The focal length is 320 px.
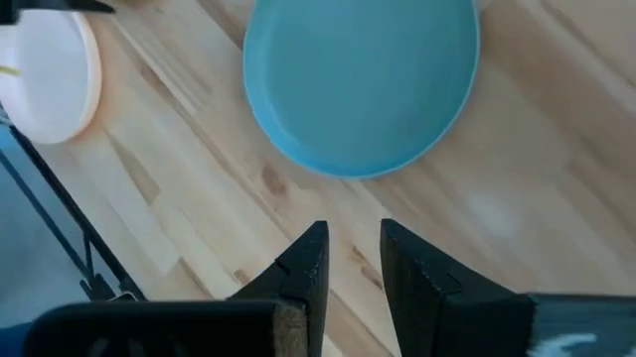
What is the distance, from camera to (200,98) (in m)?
0.33

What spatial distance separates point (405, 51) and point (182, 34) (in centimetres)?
22.4

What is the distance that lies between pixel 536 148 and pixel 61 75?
1.704ft

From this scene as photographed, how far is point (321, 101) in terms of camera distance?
0.28m

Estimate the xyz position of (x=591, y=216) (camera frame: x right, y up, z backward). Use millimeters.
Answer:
(187, -26, -222)

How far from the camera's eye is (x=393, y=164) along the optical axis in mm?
255

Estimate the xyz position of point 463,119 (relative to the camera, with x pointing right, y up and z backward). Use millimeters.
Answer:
(105, 45, -242)

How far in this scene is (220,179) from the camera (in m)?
0.34

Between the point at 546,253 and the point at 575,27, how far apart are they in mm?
157

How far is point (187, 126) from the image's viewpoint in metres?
0.34

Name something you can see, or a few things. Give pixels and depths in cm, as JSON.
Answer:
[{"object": "teal plate", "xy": [363, 80], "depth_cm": 26.4}]

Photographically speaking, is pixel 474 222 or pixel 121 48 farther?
pixel 121 48

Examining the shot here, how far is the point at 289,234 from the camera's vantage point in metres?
0.31

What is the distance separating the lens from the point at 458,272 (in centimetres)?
6.9

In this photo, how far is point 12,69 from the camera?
0.41 m

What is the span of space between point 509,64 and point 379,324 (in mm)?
239

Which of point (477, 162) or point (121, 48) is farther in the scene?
point (121, 48)

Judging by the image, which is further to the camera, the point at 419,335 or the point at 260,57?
the point at 260,57
